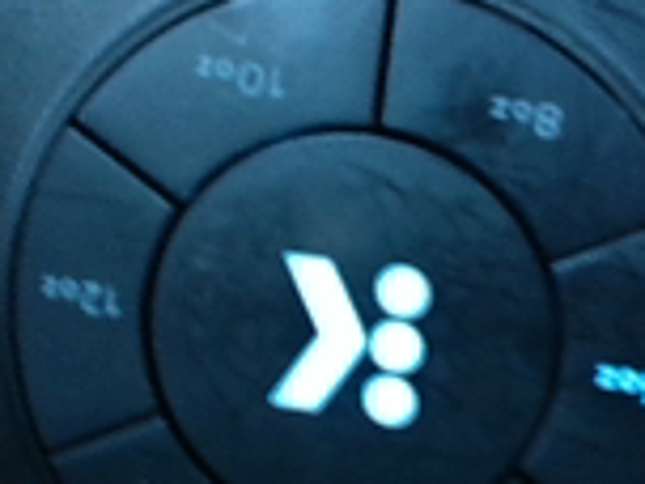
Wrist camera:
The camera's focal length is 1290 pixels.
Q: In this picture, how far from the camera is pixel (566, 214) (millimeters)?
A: around 117 mm
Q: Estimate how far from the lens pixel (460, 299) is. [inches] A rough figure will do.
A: around 5 in
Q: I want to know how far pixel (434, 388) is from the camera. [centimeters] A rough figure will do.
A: around 12 cm
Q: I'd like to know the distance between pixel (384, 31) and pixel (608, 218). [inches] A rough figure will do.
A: around 1 in
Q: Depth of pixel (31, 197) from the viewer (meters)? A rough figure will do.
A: around 0.12 m
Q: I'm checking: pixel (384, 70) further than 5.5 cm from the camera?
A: yes
